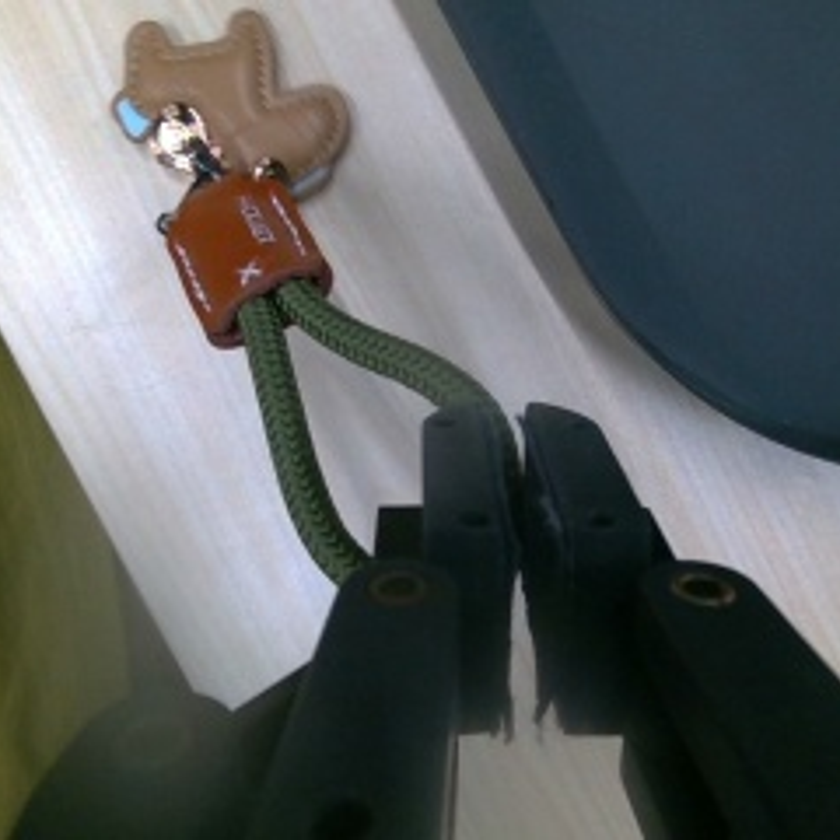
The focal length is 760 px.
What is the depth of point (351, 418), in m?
0.19
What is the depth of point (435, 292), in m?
0.18
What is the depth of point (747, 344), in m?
0.17
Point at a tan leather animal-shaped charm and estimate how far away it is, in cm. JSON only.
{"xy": [271, 124], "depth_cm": 17.1}
